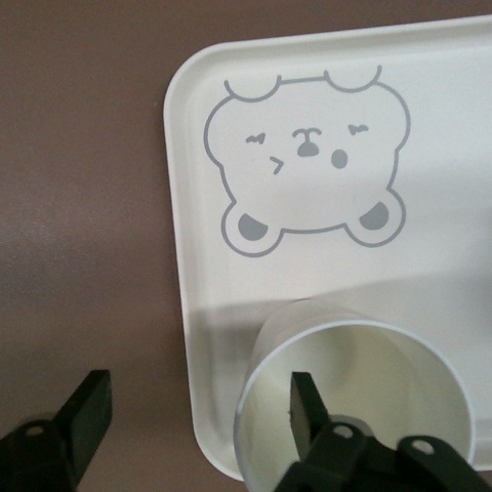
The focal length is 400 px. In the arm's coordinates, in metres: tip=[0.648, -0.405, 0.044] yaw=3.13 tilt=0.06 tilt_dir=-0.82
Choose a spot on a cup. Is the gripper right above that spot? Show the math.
Cup: at (379, 376)
Where the gripper would land: (208, 363)
Gap right in the picture ≈ 0.084 m
Gap up in the picture ≈ -0.001 m
Picture right, in the arm's axes = (cos(yaw), sin(yaw)) = (cos(3.13), sin(3.13)) = (-1.000, 0.012)
Picture up, in the arm's axes = (-sin(yaw), cos(yaw)) = (-0.012, -1.000)
Move = gap right × picture right + gap up × picture up = 0.084 × (-1.000, 0.012) + (-0.001) × (-0.012, -1.000) = (-0.084, 0.002) m
Goal = tip + move = (0.648, -0.405) + (-0.084, 0.002) = (0.564, -0.403) m
Length of the move = √((-0.084)² + 0.002²) = 0.084 m
Lined up (within 0.02 m)? 0.084 ≥ 0.02, so no
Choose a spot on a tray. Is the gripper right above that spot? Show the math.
Tray: at (359, 169)
Where the gripper would land: (208, 363)
Gap right in the picture ≈ 0.079 m
Gap up in the picture ≈ 0.100 m
Picture right, in the arm's axes = (cos(yaw), sin(yaw)) = (cos(3.13), sin(3.13)) = (-1.000, 0.012)
Picture up, in the arm's axes = (-sin(yaw), cos(yaw)) = (-0.012, -1.000)
Move = gap right × picture right + gap up × picture up = 0.079 × (-1.000, 0.012) + 0.100 × (-0.012, -1.000) = (-0.080, -0.099) m
Goal = tip + move = (0.648, -0.405) + (-0.080, -0.099) = (0.568, -0.504) m
Length of the move = √((-0.080)² + (-0.099)²) = 0.127 m
Lined up (within 0.02 m)? 0.127 ≥ 0.02, so no
